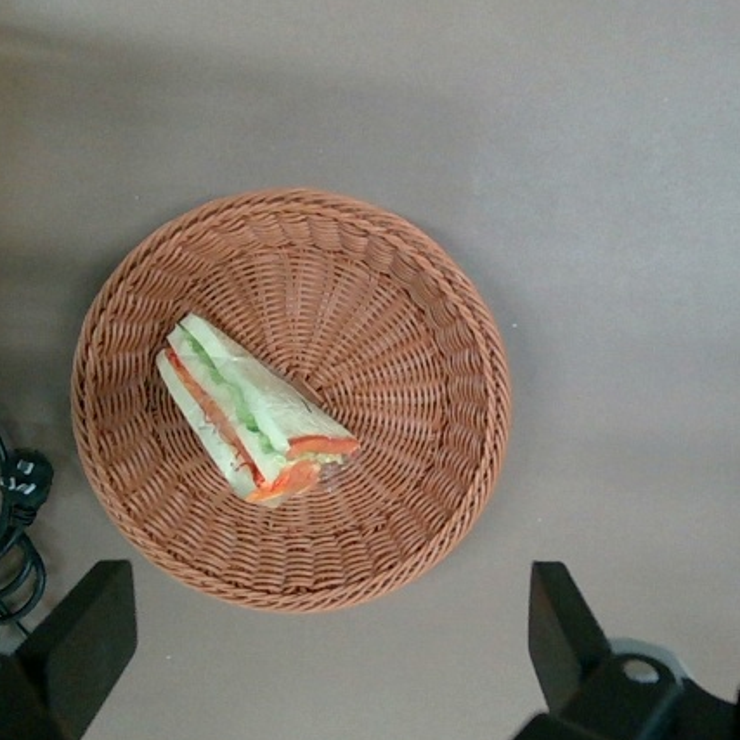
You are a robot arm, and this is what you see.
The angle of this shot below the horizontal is 78 degrees.
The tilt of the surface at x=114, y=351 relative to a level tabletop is 59 degrees.
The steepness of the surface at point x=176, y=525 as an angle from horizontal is 58 degrees.
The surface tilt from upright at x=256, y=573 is 32 degrees.
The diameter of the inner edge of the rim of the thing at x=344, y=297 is 27.3cm.
